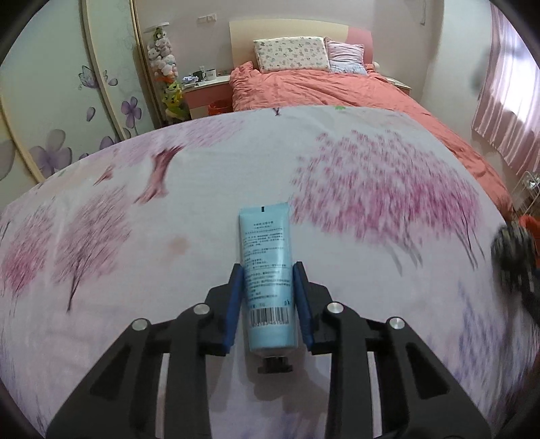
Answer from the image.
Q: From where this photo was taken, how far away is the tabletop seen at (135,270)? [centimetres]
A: Around 12.8cm
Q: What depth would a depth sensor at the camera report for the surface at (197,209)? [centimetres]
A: Around 16.3cm
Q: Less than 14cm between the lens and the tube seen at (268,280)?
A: Yep
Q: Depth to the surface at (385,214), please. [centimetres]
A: Around 15.2cm
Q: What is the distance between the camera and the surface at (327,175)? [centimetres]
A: Around 18.3cm
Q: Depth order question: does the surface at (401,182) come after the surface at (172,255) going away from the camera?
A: Yep
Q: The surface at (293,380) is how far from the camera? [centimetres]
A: Around 8.5cm
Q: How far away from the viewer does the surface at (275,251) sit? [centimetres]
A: Around 12.0cm
